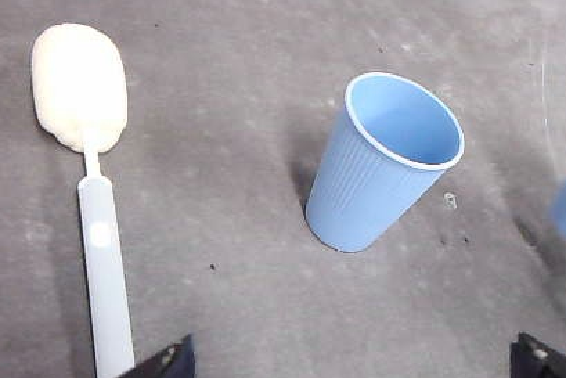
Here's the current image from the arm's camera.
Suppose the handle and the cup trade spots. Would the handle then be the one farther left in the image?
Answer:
no
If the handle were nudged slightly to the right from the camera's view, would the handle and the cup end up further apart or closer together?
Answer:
closer together
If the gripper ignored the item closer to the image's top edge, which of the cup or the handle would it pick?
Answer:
the handle
